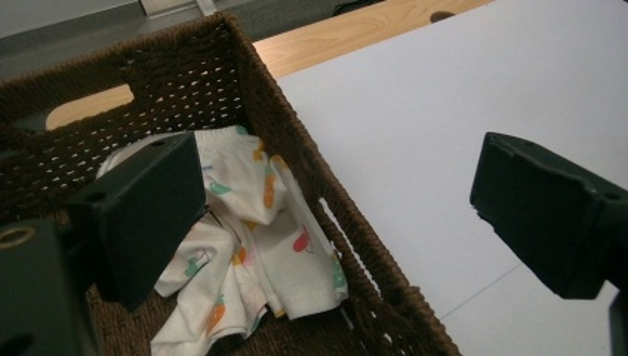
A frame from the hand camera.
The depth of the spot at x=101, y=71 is 227 mm.
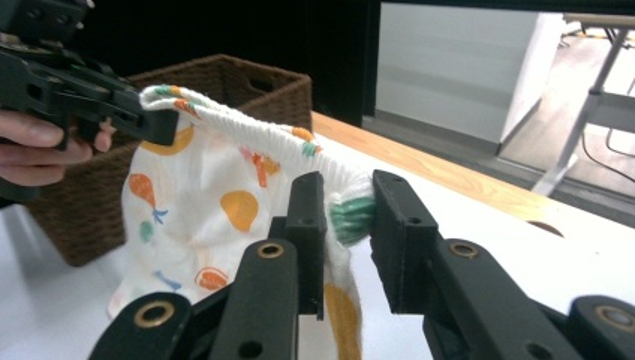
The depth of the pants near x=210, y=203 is 188 mm.
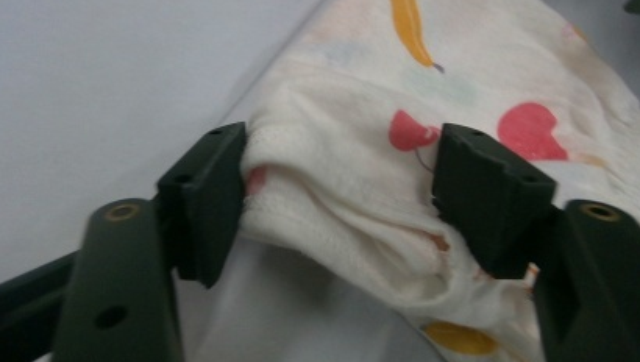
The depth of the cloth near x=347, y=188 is 83 mm.
